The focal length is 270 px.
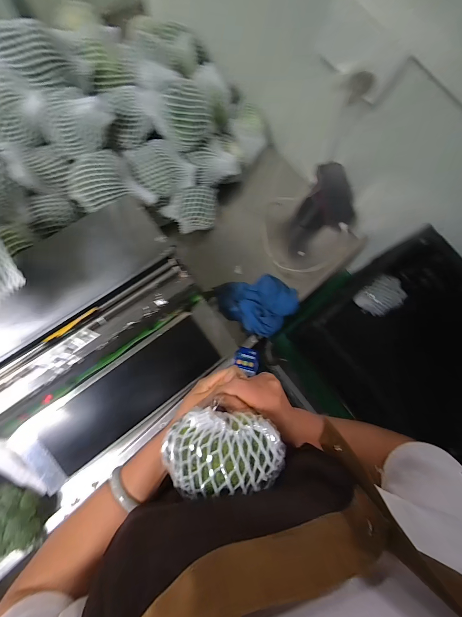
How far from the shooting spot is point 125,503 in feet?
1.067

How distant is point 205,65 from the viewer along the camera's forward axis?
2.312ft

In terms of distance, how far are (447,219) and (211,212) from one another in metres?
0.759

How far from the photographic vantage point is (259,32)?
73.0cm

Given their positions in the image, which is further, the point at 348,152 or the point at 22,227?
the point at 348,152

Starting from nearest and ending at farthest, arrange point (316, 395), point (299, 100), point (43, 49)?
point (43, 49)
point (299, 100)
point (316, 395)

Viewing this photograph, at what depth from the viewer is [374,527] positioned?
0.657 feet

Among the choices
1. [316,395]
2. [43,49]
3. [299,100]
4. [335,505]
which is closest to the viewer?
[335,505]

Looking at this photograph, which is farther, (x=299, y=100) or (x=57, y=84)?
(x=299, y=100)

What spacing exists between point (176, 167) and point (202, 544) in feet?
2.274

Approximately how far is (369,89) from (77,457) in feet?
3.132

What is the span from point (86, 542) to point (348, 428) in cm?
35.1

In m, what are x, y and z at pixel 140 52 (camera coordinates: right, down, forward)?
(-0.209, -0.591, 0.632)

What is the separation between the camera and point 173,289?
596mm

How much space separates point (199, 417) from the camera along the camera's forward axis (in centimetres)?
27.7

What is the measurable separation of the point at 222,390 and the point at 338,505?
14.8 cm

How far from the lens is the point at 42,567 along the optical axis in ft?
0.986

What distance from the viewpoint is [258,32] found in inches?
28.87

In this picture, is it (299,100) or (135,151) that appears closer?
(135,151)

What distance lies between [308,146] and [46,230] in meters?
0.685

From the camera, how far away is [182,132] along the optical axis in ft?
1.998

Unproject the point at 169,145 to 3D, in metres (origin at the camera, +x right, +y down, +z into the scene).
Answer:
(-0.143, -0.376, 0.630)

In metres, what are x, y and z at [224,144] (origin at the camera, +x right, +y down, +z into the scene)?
(-0.016, -0.422, 0.704)
